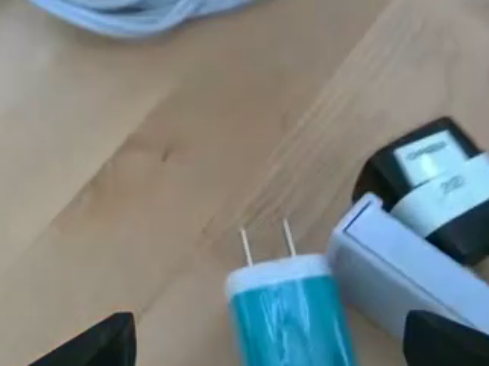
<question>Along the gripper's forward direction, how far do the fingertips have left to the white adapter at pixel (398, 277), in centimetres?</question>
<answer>approx. 2 centimetres</answer>
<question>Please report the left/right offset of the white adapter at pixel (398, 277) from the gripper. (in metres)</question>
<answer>right: 0.04 metres</answer>
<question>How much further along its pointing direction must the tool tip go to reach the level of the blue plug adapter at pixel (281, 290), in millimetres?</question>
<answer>approx. 18 millimetres</answer>
